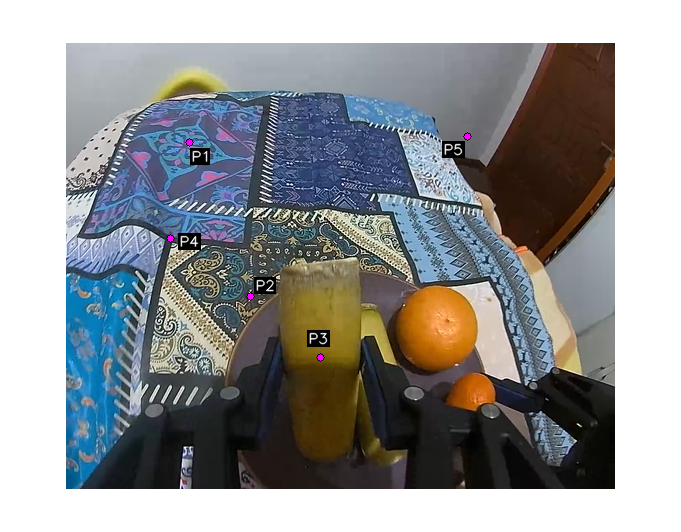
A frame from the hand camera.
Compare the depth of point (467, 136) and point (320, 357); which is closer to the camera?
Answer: Point (320, 357).
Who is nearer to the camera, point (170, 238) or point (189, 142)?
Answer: Point (170, 238).
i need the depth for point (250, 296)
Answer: 199 mm.
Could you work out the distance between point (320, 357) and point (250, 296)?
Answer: 119 mm.
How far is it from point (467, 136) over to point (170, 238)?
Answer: 2004 mm.
